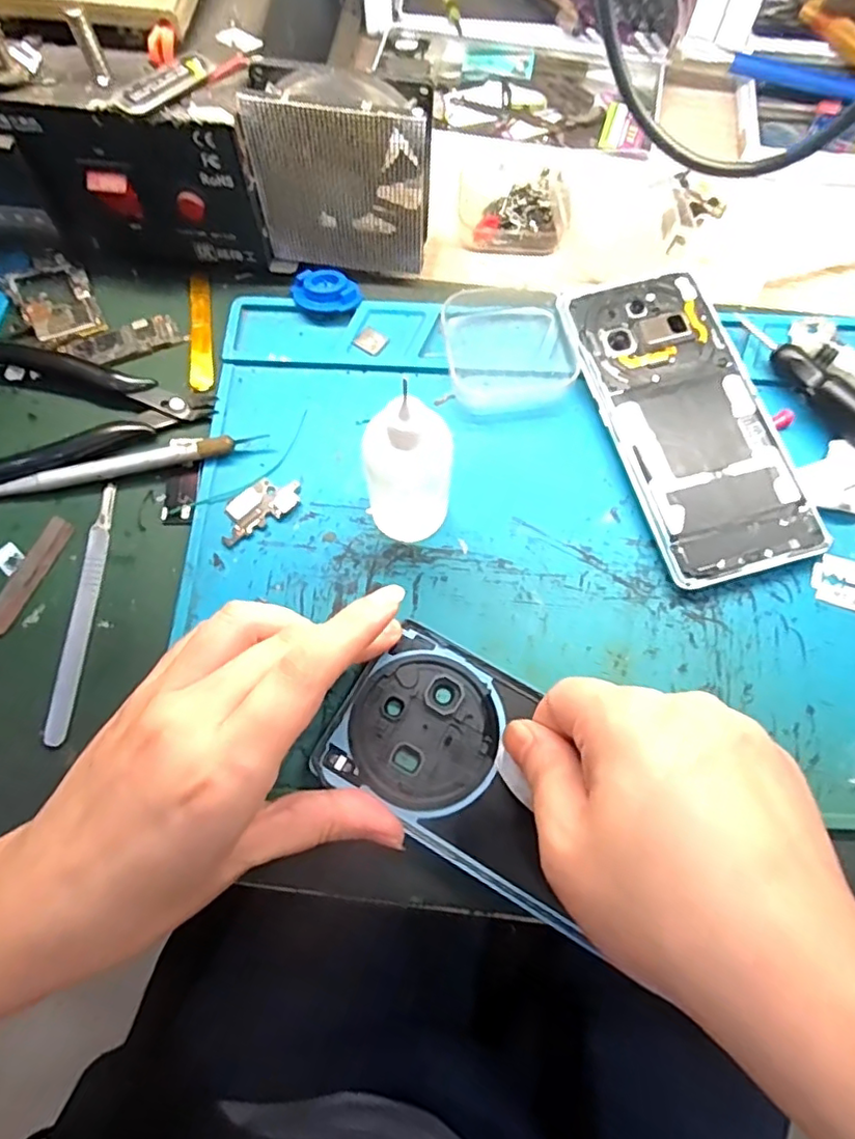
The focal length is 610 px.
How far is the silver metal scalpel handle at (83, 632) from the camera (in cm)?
27.1
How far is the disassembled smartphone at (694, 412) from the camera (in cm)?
29.5
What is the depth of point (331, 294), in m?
0.317
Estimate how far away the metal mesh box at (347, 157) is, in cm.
29.6
